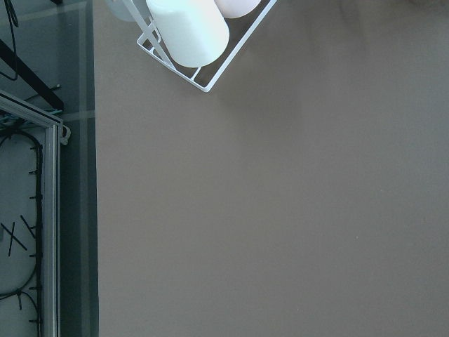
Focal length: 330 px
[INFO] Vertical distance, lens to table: 43 cm
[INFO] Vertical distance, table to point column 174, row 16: 14 cm
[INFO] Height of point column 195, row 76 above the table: 0 cm
